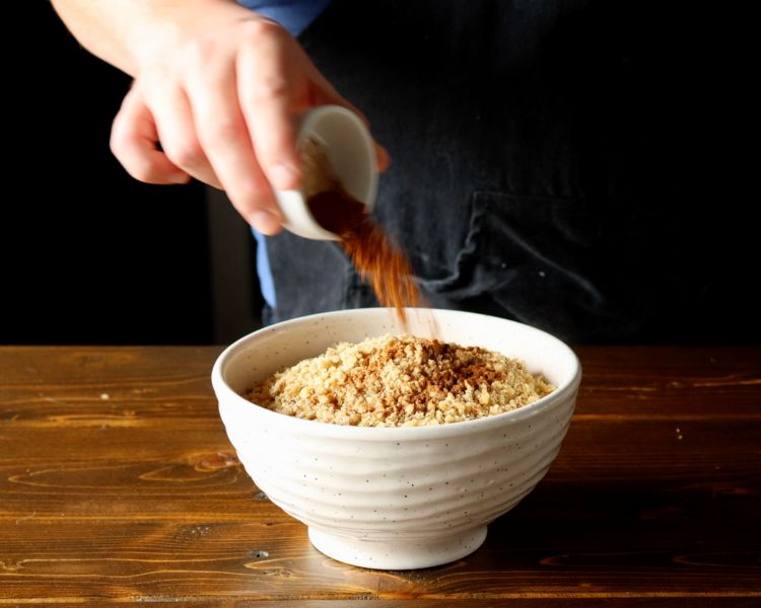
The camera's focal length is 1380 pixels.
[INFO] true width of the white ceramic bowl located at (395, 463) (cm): 15.2
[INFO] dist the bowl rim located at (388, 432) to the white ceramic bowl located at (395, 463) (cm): 1.6
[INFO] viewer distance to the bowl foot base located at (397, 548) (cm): 66.7
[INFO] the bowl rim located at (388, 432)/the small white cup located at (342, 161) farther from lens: small white cup
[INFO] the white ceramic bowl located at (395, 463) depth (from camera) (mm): 614
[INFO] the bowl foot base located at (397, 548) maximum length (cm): 8.1
